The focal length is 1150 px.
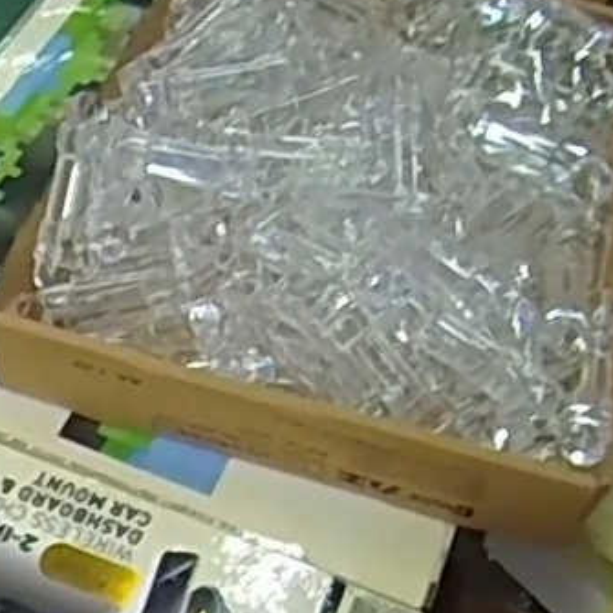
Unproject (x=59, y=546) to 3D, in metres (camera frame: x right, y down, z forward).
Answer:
(-0.106, 0.103, 0.490)

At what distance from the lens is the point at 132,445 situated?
1.721 ft

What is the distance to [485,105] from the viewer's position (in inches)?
22.48

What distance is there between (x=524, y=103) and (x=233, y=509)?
0.789ft

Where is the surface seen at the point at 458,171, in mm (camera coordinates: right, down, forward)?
(74, -66, 568)

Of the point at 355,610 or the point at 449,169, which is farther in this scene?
the point at 449,169

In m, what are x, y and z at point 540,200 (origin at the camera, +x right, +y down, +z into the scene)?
(0.115, -0.052, 0.575)

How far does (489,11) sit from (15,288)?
267 mm

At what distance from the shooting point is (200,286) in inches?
21.15

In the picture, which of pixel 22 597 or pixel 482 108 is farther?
pixel 482 108

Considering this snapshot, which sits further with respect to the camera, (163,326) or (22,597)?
(163,326)

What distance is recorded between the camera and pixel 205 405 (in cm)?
49.8

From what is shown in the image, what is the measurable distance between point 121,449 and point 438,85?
238mm

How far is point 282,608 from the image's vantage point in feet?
1.587

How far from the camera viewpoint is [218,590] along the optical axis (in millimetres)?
486

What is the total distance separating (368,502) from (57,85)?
316 millimetres

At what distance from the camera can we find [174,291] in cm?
53.9

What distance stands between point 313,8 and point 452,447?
264 mm

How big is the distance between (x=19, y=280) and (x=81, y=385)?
6.0 centimetres

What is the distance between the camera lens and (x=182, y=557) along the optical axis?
0.494m

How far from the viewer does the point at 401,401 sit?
49.4cm
